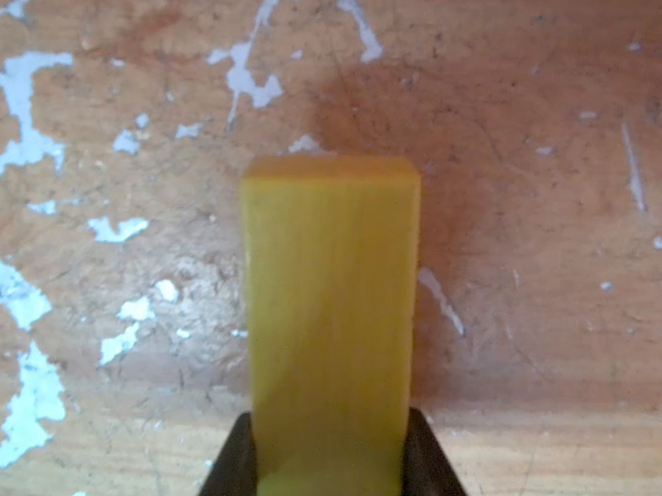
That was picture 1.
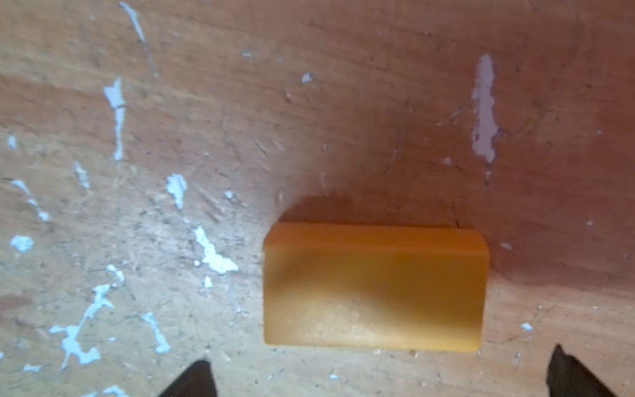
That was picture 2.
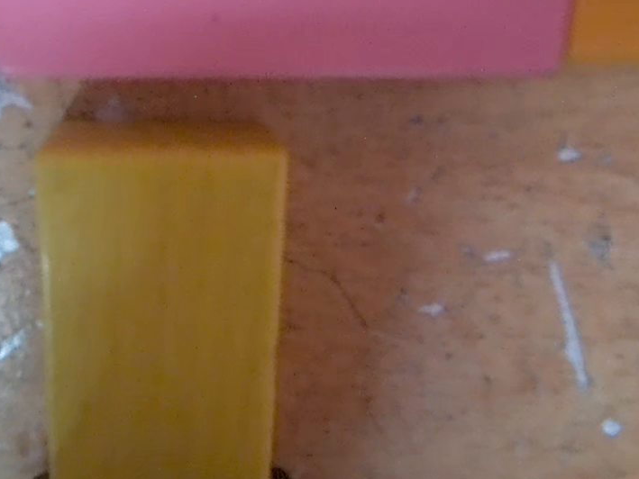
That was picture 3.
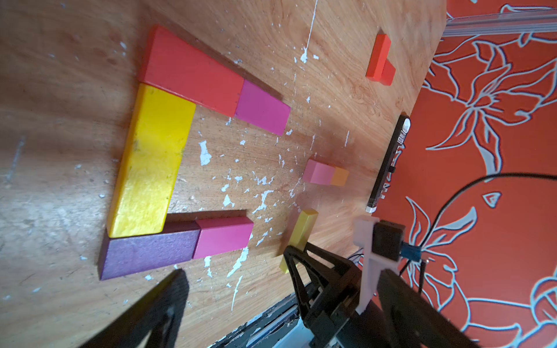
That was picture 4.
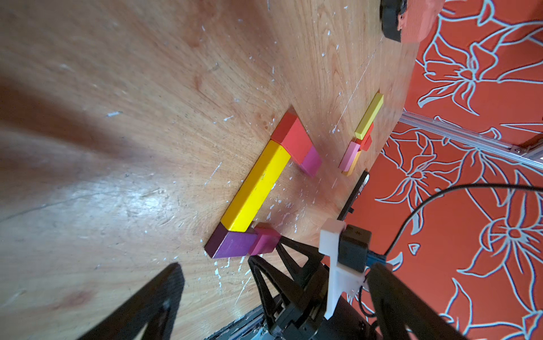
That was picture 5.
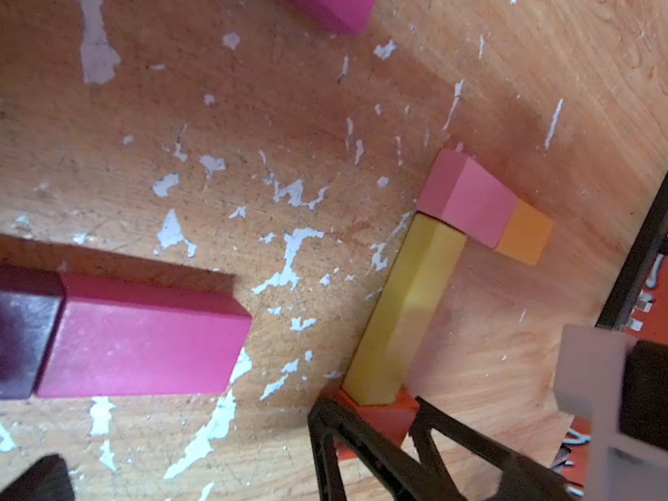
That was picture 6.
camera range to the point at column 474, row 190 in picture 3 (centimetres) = 10
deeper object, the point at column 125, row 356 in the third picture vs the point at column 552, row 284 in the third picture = point at column 552, row 284 in the third picture
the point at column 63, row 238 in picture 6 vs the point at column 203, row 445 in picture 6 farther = point at column 203, row 445 in picture 6
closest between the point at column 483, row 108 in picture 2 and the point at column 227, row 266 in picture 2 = point at column 483, row 108 in picture 2
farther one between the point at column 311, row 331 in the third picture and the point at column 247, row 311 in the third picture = point at column 311, row 331 in the third picture
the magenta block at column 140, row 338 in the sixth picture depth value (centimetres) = 12
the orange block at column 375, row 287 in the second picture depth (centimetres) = 11
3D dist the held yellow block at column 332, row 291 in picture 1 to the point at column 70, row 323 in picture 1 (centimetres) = 8
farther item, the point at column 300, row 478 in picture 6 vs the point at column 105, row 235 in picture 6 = point at column 300, row 478 in picture 6
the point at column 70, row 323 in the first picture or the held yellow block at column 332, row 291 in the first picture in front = held yellow block at column 332, row 291 in the first picture
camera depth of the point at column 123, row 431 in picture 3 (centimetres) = 8
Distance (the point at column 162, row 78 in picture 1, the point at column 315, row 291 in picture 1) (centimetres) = 6
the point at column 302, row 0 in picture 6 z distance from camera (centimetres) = 12
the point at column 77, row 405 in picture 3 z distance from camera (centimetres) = 7
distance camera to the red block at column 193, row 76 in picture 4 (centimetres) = 12
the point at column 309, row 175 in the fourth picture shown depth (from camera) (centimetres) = 27
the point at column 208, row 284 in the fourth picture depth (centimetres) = 21
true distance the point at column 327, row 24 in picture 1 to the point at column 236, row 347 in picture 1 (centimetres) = 8
